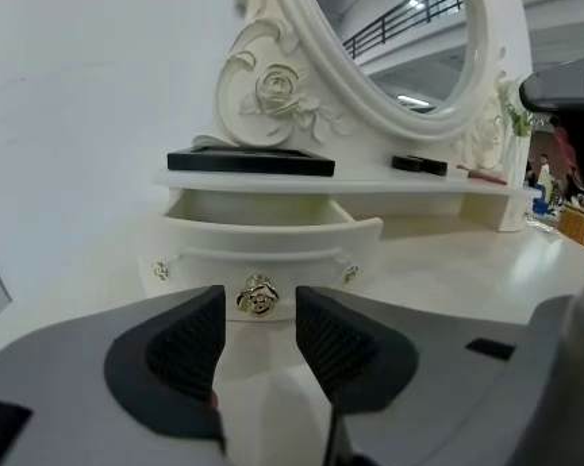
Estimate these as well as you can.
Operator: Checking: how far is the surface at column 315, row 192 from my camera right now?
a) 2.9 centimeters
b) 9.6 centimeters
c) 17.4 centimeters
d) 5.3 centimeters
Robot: c) 17.4 centimeters
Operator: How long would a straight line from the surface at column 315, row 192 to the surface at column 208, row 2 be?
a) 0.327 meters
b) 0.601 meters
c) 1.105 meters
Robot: a) 0.327 meters
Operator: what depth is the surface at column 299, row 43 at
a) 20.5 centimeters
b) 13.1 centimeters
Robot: a) 20.5 centimeters
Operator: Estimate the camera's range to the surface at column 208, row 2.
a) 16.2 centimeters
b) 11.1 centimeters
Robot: a) 16.2 centimeters
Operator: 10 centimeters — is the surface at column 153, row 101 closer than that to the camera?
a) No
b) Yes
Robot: a) No
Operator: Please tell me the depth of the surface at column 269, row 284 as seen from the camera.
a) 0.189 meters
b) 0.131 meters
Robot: b) 0.131 meters
